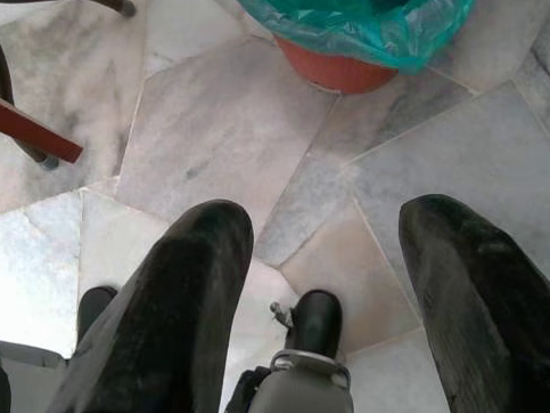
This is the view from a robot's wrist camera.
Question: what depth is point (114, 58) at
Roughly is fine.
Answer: 72 centimeters.

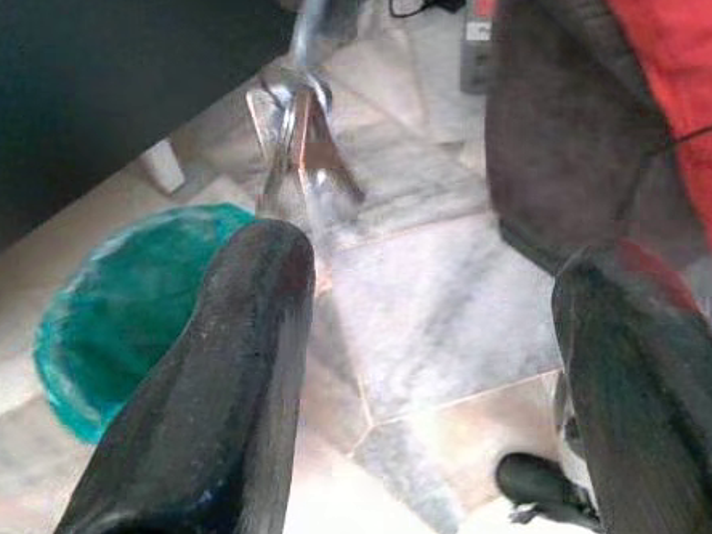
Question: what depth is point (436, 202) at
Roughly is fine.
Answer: 101 centimeters.

